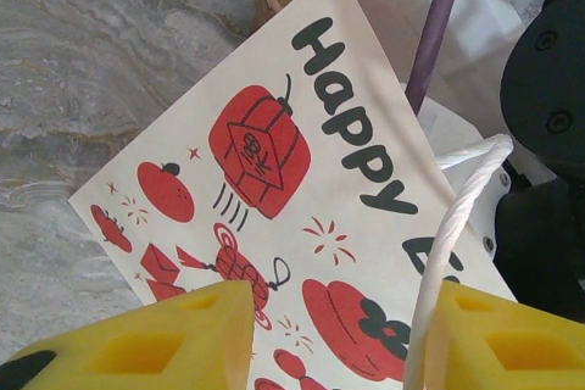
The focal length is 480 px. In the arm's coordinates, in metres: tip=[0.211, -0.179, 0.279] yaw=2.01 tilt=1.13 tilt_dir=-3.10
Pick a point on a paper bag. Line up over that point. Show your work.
Paper bag: pixel (289, 177)
Where the gripper would land: (38, 372)
Gap right in the picture ≈ 0.029 m
Gap up in the picture ≈ 0.060 m
Picture right, in the arm's axes = (cos(yaw), sin(yaw)) = (cos(2.01), sin(2.01)) = (-0.425, 0.905)
Picture up, in the arm's axes = (-sin(yaw), cos(yaw)) = (-0.905, -0.425)
Move = gap right * picture right + gap up * picture up = 0.029 * (-0.425, 0.905) + 0.060 * (-0.905, -0.425) = (-0.067, 0.001) m
Target = tip + move = (0.211, -0.179) + (-0.067, 0.001) = (0.144, -0.178) m
Length of the move = sqrt((-0.067)^2 + 0.001^2) = 0.067 m
Already lined up (within 0.02 m)? 0.067 >= 0.02, so no
